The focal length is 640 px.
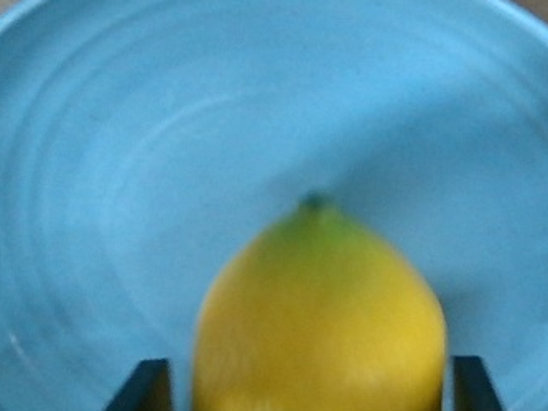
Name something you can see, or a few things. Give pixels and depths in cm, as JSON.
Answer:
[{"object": "lemon", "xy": [318, 374], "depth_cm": 13.6}, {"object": "blue plate", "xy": [73, 161], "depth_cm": 17.5}]

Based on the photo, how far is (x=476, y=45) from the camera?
0.14 meters

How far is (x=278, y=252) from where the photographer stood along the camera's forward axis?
0.16m

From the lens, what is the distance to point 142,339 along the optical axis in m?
0.21

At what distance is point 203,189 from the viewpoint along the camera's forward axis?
7.05 inches

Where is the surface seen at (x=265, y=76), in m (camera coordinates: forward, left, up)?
(0.156, 0.002, 0.032)

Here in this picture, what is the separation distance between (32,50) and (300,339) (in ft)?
0.29

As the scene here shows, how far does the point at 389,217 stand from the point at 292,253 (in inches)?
1.26

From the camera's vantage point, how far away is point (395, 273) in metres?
0.15

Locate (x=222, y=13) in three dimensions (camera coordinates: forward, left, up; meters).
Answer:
(0.146, 0.012, 0.044)

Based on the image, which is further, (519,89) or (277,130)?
(277,130)

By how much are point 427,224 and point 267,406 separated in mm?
64

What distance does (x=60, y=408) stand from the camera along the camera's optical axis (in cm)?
21.5

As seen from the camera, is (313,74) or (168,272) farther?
(168,272)

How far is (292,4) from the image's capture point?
0.14m

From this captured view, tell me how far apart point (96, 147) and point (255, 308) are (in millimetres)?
63

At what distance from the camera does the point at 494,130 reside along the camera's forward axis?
0.487 feet

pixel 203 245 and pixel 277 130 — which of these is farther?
pixel 203 245
